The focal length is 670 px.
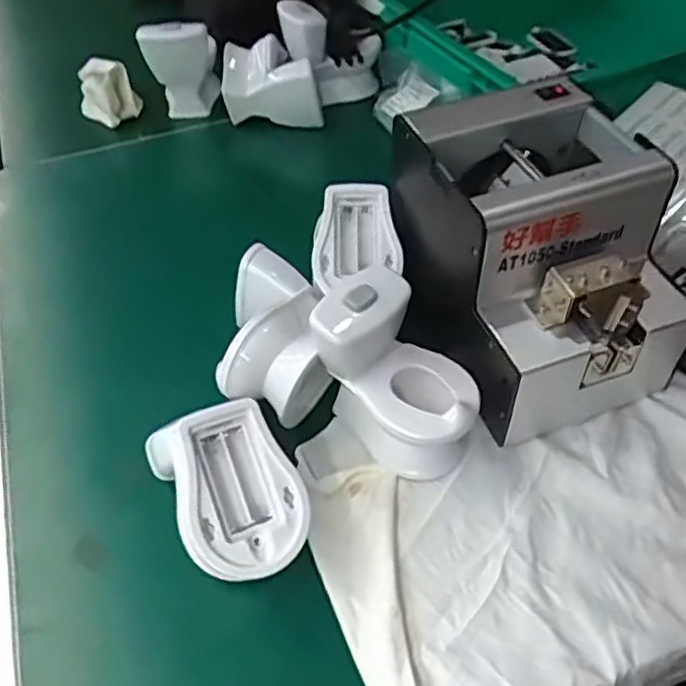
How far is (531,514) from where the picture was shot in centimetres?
40.1

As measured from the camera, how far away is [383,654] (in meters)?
0.349

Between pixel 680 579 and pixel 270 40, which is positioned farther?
pixel 270 40

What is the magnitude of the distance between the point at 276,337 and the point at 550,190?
7.51 inches

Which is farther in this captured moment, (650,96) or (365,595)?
(650,96)

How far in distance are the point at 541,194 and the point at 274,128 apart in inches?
14.99

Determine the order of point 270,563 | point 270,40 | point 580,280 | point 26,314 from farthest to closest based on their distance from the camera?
1. point 26,314
2. point 270,40
3. point 580,280
4. point 270,563

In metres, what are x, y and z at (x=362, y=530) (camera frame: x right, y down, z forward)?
(0.011, 0.109, 0.392)

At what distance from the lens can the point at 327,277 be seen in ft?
1.515

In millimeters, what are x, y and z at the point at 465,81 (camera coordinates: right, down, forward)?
(107, -228, 587)

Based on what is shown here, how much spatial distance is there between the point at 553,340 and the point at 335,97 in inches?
16.76

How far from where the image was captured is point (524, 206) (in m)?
0.368

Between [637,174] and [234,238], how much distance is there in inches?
18.38

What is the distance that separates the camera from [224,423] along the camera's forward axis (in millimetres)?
357

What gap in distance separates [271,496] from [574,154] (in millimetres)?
296

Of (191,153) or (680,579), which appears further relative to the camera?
(191,153)

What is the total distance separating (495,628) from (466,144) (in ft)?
0.929

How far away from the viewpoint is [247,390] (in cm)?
43.4

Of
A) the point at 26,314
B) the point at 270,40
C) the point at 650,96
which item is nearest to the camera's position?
the point at 650,96

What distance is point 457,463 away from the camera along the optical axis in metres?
0.418

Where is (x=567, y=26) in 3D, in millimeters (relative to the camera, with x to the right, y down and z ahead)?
(232, -327, 695)

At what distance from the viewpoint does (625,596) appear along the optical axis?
367 mm

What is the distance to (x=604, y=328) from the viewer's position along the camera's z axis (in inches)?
15.65
